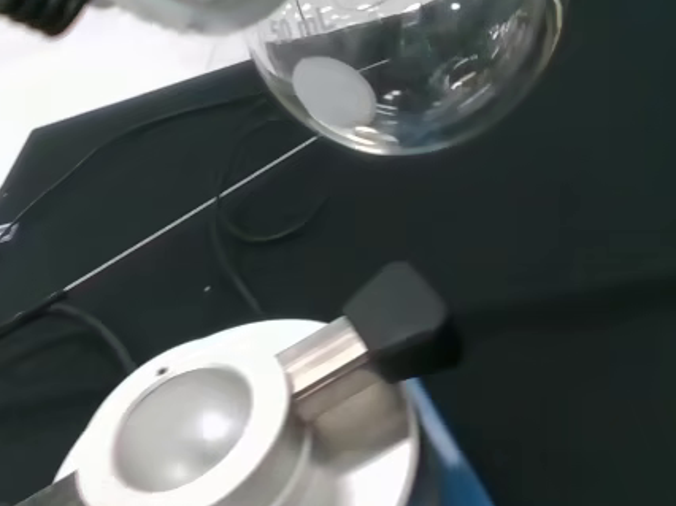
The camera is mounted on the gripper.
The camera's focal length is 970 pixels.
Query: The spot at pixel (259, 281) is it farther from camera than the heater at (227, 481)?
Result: yes
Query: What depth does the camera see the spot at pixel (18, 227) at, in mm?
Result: 711 millimeters
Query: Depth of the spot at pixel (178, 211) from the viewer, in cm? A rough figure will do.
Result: 64 centimeters
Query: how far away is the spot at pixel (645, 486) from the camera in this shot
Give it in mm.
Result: 371 millimeters
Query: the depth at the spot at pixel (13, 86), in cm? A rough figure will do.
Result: 291 centimeters
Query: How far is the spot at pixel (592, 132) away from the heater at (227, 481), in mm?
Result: 333 millimeters
